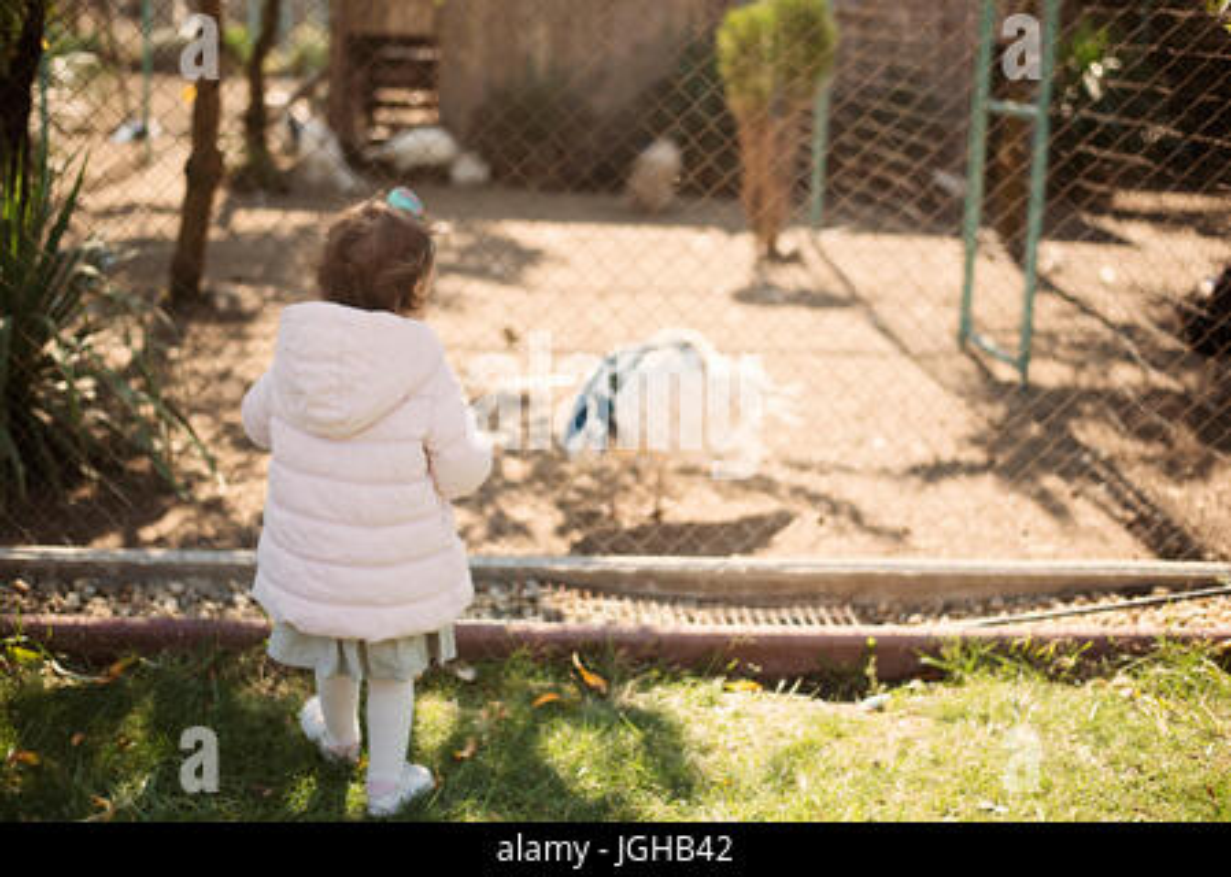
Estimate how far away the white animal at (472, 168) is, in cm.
1043.8
